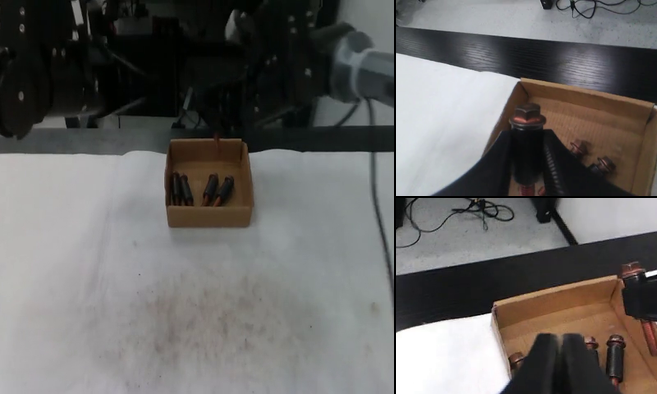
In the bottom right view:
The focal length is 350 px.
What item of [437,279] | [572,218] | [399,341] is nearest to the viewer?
[399,341]

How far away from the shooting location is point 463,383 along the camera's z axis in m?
0.341

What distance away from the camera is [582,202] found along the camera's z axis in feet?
4.313

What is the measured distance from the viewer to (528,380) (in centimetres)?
8.7

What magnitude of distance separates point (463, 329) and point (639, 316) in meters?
0.187

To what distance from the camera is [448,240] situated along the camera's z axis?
4.674ft

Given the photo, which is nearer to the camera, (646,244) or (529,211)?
(646,244)

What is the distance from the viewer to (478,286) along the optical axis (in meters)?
0.411

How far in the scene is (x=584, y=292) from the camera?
15.74 inches

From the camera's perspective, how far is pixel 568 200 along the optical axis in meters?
1.407

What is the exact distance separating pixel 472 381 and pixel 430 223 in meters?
1.235

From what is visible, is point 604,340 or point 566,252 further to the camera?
point 566,252

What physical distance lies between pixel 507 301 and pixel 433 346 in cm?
8.2

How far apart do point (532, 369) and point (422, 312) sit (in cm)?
30.8

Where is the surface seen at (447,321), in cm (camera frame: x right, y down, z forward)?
(-8.0, 2.5, 37.5)

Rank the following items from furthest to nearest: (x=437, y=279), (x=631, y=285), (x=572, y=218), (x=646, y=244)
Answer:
1. (x=572, y=218)
2. (x=646, y=244)
3. (x=437, y=279)
4. (x=631, y=285)

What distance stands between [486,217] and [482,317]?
1208 mm

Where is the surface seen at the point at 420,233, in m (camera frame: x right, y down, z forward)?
(-0.420, -0.248, 1.429)

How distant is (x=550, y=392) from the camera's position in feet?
0.278

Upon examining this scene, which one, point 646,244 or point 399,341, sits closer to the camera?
point 399,341

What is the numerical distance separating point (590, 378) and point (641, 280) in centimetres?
18.3

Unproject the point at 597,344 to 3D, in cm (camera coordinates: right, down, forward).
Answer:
(7.4, 5.1, 37.6)

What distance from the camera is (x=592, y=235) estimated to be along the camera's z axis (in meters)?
1.301
